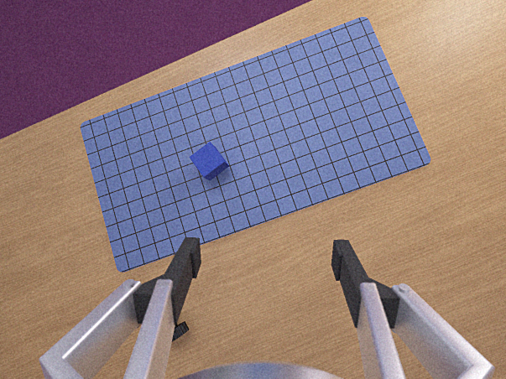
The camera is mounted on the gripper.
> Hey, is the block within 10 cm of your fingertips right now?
No.
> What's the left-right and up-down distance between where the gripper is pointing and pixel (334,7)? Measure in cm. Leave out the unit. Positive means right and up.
9.0, 16.5
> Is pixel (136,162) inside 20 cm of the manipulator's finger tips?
No.
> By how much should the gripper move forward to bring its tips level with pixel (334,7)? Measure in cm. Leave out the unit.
33.9
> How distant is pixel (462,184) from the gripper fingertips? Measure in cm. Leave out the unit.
32.0
